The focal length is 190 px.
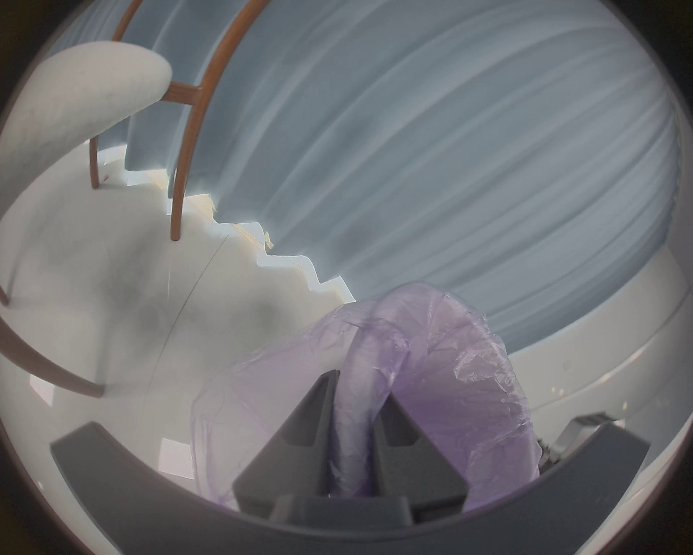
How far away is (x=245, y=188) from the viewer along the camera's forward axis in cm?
43.9

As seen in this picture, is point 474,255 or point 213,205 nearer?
point 213,205

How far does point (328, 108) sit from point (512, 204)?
576mm

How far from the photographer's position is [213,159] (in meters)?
0.40

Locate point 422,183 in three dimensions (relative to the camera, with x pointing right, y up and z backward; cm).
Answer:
(20.4, 25.4, -45.4)

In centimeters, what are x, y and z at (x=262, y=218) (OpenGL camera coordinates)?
(-28.2, 20.2, -58.6)

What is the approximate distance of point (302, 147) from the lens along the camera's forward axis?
16.29 inches

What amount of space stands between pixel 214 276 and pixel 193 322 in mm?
143

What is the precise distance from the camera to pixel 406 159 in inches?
16.46

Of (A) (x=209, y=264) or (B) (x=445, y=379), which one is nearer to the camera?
(B) (x=445, y=379)

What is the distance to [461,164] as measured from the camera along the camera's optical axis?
0.38 metres

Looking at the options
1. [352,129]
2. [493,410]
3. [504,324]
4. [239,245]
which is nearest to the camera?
[493,410]

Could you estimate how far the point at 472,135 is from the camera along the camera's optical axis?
1.129 feet

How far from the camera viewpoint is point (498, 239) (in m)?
0.55

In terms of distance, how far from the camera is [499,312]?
2.717ft

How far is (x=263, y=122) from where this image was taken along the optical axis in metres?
0.30

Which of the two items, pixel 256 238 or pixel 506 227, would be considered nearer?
pixel 506 227

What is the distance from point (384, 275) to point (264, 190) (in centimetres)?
50.9

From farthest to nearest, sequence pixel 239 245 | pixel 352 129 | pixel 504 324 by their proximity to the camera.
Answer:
pixel 504 324
pixel 239 245
pixel 352 129

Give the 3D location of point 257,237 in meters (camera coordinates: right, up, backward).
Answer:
(-0.311, 0.143, -0.618)

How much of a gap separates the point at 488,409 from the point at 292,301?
23.03 inches

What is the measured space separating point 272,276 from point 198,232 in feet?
0.92

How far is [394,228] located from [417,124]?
0.28 m
